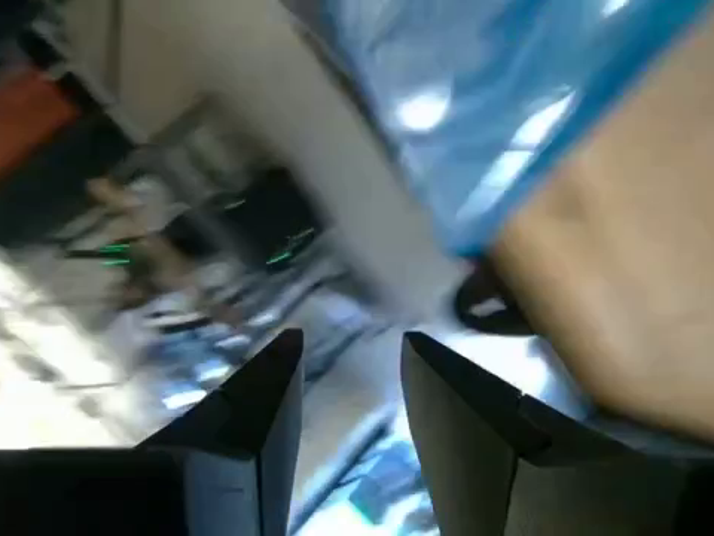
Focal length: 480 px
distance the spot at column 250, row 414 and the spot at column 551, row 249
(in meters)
Roughly 0.301 m.
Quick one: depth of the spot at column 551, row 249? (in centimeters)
Roughly 33.0 cm.
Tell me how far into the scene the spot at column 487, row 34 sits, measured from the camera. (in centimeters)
Roughly 11.7 cm.
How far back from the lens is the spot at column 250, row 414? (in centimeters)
Roughly 6.6 cm.
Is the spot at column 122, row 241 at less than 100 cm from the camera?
No.
